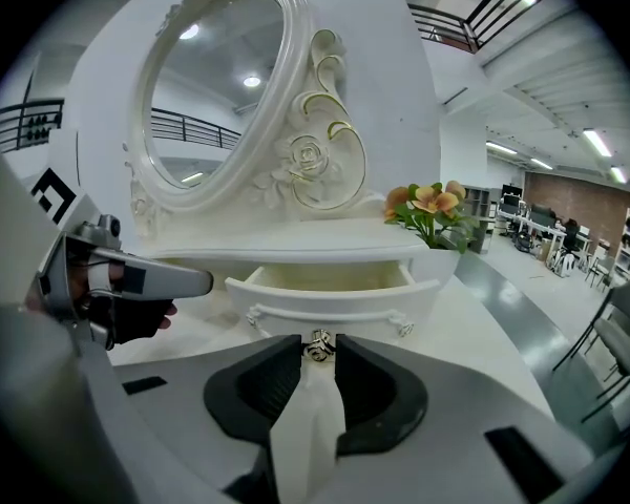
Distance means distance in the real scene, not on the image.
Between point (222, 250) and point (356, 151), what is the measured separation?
0.219 m

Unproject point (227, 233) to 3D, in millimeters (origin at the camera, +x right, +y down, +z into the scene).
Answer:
(-148, -32, 250)

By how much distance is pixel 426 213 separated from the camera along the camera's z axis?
0.155 m

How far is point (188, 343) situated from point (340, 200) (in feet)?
0.943

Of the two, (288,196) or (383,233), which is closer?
(383,233)

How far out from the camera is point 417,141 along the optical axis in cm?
21.2

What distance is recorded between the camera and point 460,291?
0.602 feet

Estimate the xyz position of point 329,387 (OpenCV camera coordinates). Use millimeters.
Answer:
(11, 114, 108)

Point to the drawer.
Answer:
[334, 287]

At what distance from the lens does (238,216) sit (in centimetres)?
28.4

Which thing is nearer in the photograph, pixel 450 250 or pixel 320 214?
pixel 450 250

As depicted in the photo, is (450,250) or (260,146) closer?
(450,250)

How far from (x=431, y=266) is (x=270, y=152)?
287 mm

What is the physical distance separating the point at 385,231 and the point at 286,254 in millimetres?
113

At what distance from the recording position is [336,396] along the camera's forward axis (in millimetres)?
98

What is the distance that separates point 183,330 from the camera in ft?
0.556

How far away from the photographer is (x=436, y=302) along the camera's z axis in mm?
174

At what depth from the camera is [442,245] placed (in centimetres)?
17.1
